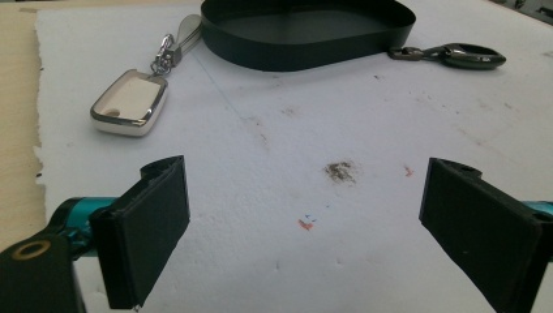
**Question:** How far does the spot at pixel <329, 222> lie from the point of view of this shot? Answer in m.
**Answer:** 0.179 metres

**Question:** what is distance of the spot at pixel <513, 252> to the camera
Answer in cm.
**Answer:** 6.4 centimetres

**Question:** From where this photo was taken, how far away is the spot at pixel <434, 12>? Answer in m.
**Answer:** 0.510 metres

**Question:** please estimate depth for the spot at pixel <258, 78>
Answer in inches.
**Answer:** 11.0 inches

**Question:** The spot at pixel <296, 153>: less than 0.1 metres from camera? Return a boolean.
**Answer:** false

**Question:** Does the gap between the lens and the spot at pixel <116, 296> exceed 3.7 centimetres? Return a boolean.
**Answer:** true

